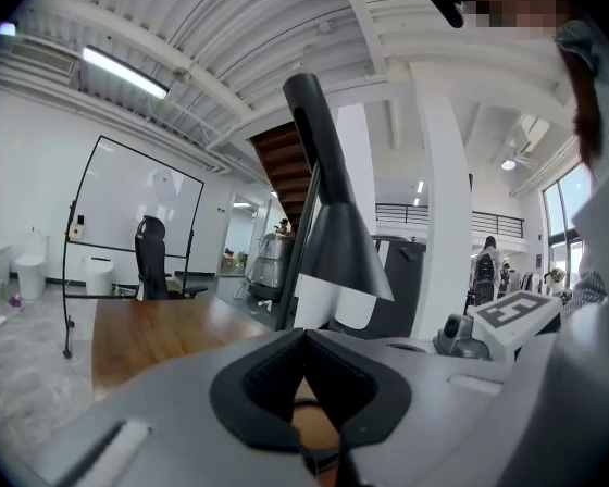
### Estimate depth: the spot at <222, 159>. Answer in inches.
The depth is 108.7 in.

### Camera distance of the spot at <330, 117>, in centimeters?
Close to 16.3 cm.

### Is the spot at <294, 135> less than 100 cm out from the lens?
no

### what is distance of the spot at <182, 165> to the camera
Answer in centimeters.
About 258.9 cm from the camera.

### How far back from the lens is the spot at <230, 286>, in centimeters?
About 298.7 cm from the camera.

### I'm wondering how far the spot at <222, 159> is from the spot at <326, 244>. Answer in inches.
135.3 in or so.

